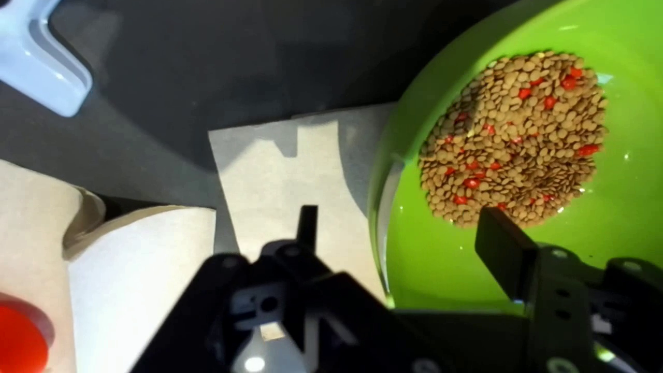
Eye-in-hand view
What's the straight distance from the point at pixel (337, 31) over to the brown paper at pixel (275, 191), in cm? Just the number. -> 9.8
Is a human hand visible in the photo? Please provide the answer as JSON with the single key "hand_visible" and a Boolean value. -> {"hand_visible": false}
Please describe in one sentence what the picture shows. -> A black gripper is positioned over a dark surface that holds pale sheets of paper-like material, a rounded red object and a bright green container of small brown pieces mixed with red ones.
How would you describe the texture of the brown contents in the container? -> Grainy, like lentils
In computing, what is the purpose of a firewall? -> Filtering network traffic
